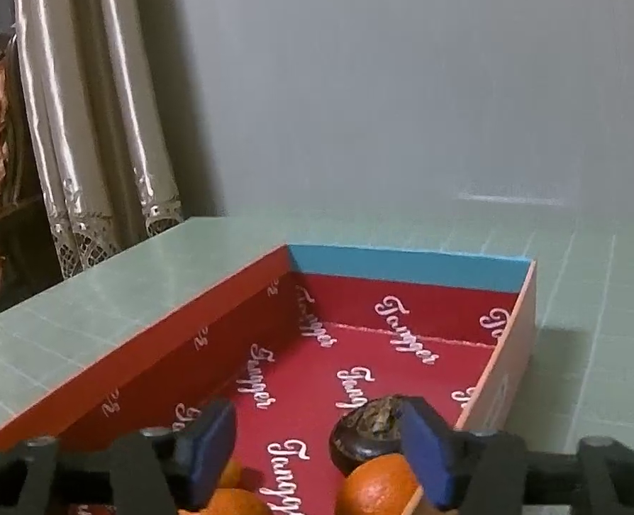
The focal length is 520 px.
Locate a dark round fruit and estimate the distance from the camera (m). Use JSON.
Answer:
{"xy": [369, 432], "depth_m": 0.205}

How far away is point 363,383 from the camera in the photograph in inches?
11.18

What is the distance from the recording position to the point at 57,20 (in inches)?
24.70

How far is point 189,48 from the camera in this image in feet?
2.300

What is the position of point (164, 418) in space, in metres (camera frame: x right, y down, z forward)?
(-0.081, 0.085, 0.264)

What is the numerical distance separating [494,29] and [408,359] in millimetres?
348

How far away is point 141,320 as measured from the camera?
41.0 centimetres

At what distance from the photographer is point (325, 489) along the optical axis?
21.2cm

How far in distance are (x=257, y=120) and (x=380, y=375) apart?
473 millimetres

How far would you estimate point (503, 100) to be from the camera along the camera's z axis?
0.484 meters

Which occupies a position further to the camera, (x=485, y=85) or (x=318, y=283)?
(x=485, y=85)

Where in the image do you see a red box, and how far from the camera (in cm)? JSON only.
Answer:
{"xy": [163, 343], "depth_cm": 26.5}

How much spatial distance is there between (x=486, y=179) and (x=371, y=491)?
0.424m

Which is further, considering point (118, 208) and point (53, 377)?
point (118, 208)

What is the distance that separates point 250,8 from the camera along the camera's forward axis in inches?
24.38

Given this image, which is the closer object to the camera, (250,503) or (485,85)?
(250,503)

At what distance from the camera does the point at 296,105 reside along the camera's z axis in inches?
24.89

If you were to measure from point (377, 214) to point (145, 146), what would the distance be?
1.130 feet

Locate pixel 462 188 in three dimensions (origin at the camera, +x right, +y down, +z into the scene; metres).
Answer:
(0.154, -0.074, 0.543)
